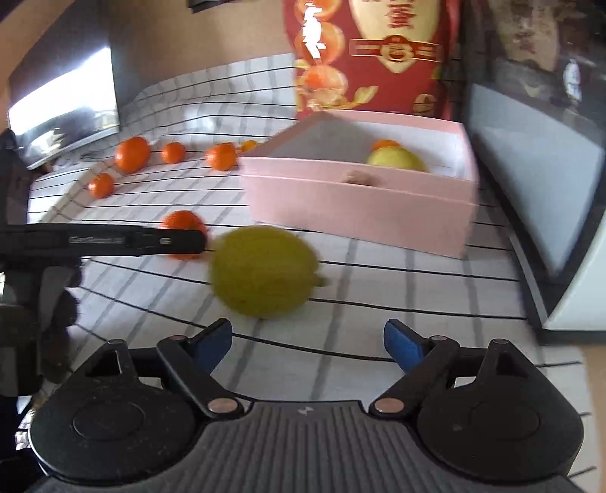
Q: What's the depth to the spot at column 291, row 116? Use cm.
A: 46.3 centimeters.
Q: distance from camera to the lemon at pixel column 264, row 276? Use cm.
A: 15.6 centimeters.
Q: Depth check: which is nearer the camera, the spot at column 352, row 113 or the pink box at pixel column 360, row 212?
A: The pink box at pixel column 360, row 212.
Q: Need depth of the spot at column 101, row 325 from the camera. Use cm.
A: 18.3 centimeters.
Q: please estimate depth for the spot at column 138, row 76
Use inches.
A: 19.4 inches.
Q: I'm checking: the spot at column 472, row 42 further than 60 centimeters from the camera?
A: No.
